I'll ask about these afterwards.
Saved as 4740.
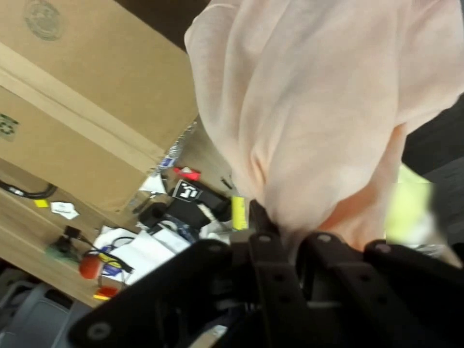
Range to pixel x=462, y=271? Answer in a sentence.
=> I'd estimate 11.4cm.
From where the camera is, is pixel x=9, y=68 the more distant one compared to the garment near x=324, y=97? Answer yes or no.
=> yes
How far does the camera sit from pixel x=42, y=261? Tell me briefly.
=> Roughly 124.8cm from the viewpoint.
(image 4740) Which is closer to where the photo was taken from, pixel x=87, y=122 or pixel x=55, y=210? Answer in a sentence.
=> Pixel x=87, y=122 is closer.
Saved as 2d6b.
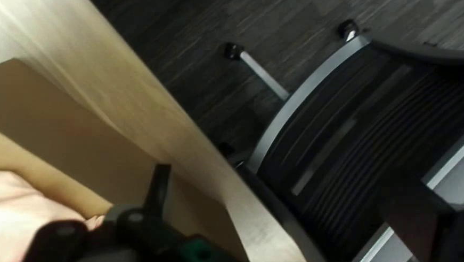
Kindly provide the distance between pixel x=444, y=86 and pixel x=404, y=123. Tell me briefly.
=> Best guess: 8.8cm.
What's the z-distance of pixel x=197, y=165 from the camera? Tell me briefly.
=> Around 72.4cm.
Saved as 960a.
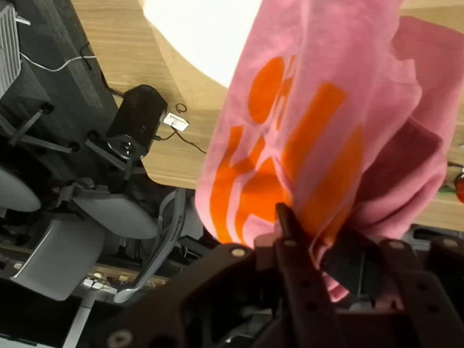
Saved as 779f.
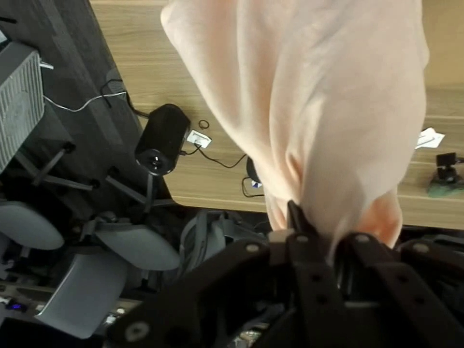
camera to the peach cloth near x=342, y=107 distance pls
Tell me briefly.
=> Around 14.5cm.
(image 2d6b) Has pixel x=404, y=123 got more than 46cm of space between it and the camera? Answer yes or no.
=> yes
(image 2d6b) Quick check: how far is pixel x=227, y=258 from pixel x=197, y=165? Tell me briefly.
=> Close to 63.6cm.
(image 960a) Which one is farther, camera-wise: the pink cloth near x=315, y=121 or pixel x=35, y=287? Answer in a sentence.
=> Pixel x=35, y=287 is more distant.
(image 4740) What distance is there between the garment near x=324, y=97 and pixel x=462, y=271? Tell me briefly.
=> Looks like 7.8cm.
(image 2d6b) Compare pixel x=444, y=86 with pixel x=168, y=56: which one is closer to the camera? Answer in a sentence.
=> Pixel x=444, y=86 is nearer.
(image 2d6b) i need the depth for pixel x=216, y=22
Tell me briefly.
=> About 140.0cm.
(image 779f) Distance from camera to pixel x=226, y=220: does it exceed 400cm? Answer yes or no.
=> no
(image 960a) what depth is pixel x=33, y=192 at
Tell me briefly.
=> 230.6cm from the camera.
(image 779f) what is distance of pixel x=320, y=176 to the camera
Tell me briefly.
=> Maybe 14.6cm.
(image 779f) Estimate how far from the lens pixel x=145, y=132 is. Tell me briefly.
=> Estimated at 95.5cm.
